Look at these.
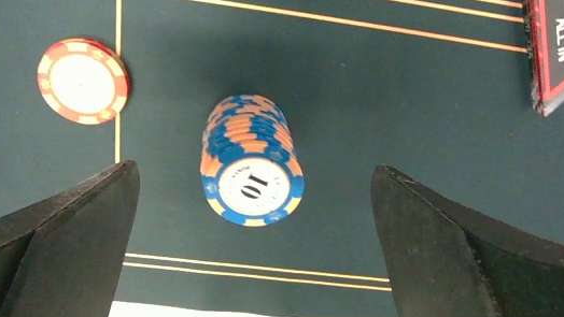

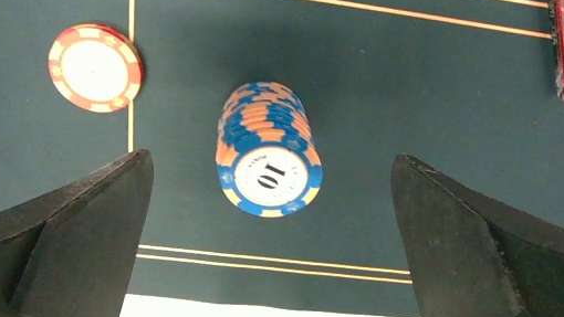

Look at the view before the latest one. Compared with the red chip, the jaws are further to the right in the image.
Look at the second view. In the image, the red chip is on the left.
